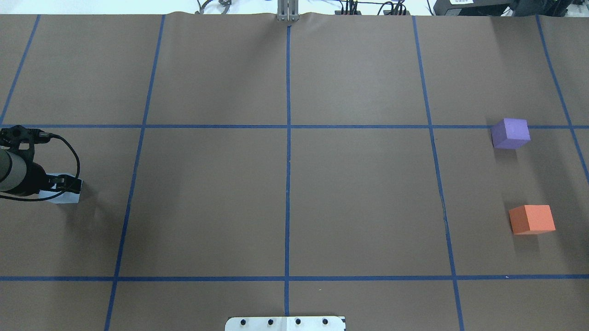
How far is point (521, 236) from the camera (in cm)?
79.2
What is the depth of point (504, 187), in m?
0.847
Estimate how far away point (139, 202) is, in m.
0.820
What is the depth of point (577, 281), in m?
0.767
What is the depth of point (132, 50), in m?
0.985
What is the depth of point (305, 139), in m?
0.889
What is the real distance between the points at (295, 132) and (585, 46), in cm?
97.3
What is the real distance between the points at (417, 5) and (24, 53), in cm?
132.2
